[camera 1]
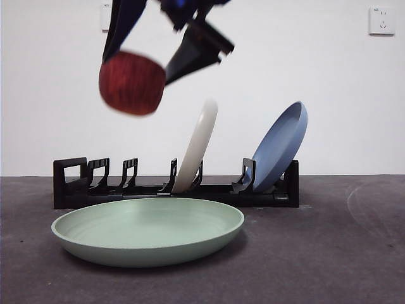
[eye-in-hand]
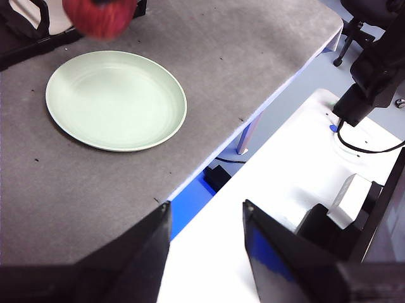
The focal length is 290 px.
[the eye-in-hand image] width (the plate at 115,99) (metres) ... 0.196
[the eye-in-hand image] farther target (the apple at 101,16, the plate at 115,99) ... plate
